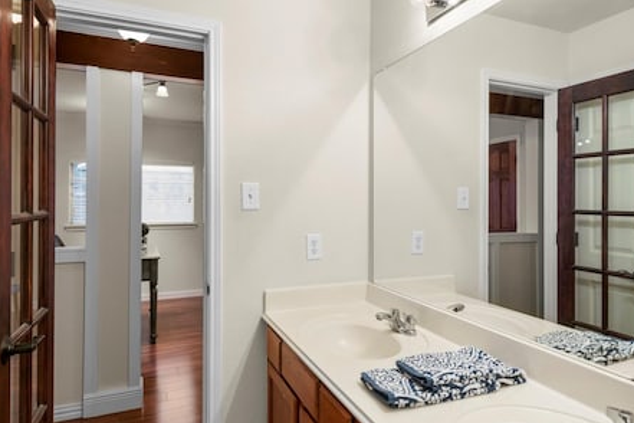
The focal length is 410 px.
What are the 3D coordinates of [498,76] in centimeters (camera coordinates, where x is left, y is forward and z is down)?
(-63, 139, -47)

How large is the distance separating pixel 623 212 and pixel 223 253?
1462mm

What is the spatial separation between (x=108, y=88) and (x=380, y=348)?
2.28 metres

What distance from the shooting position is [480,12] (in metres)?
1.40

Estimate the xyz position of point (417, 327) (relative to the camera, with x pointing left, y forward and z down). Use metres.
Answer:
(-0.42, 1.72, 0.48)

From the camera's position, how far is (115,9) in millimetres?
1648

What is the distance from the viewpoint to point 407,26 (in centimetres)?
181

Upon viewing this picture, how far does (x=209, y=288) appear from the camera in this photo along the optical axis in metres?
1.87

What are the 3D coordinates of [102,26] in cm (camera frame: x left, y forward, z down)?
(89, 173, -77)

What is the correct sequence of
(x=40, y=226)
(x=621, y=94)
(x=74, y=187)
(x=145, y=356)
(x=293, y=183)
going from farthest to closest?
1. (x=74, y=187)
2. (x=145, y=356)
3. (x=293, y=183)
4. (x=40, y=226)
5. (x=621, y=94)

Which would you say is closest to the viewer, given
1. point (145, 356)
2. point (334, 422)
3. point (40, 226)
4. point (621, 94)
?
point (621, 94)

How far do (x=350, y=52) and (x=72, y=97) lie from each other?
3559mm

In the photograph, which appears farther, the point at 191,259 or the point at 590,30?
the point at 191,259

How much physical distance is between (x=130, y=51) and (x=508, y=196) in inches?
96.0

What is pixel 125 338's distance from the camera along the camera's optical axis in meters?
2.76

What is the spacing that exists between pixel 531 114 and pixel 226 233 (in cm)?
129

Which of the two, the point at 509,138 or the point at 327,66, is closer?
the point at 509,138

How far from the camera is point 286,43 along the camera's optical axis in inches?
75.4

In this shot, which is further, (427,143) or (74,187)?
(74,187)

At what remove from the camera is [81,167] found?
531cm

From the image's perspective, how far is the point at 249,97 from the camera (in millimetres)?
1864

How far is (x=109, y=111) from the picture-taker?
267cm

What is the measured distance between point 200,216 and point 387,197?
14.7 ft
